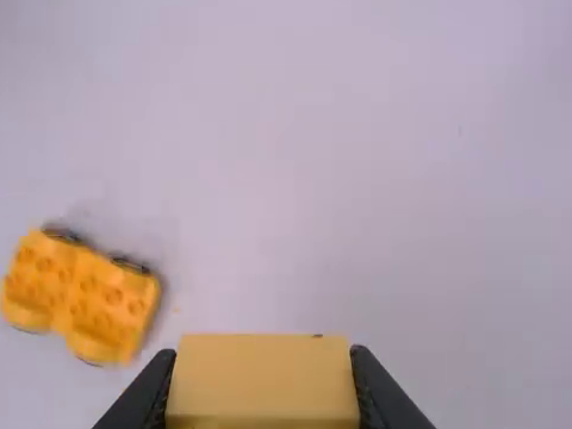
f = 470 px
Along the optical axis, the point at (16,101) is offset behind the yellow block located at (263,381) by 23 centimetres.
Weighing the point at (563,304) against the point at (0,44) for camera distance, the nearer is the point at (563,304).
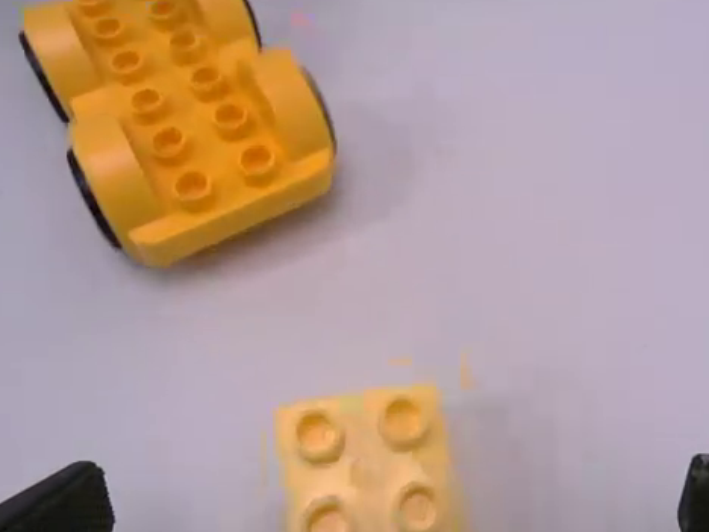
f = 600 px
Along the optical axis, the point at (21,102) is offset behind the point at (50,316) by 4 centimetres.
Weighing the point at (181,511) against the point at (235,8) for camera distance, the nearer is the point at (181,511).
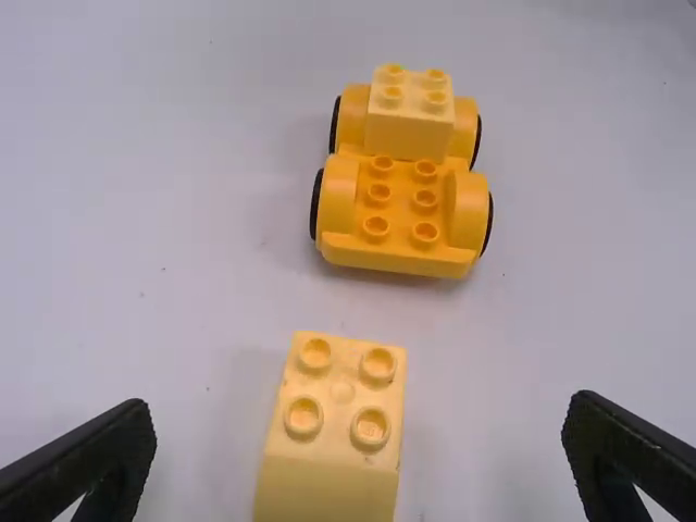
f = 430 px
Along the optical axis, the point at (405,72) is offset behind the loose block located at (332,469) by 7 centimetres.
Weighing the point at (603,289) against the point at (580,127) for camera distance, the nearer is the point at (603,289).
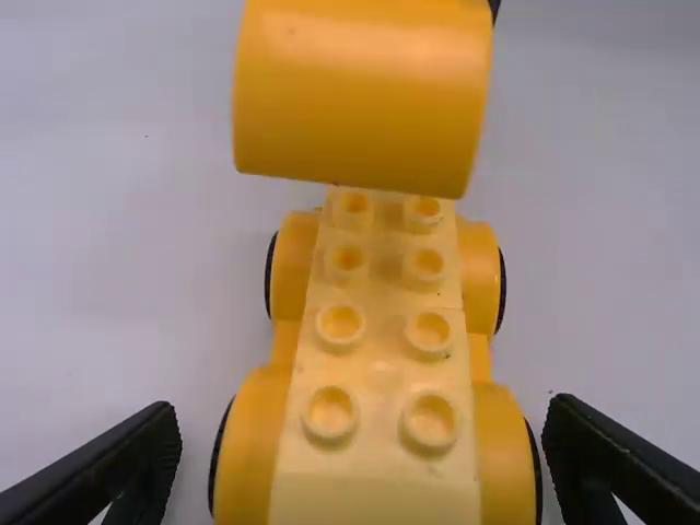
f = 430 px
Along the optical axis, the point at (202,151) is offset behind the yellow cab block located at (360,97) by 13 centimetres.
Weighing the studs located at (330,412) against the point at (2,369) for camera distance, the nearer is the studs located at (330,412).
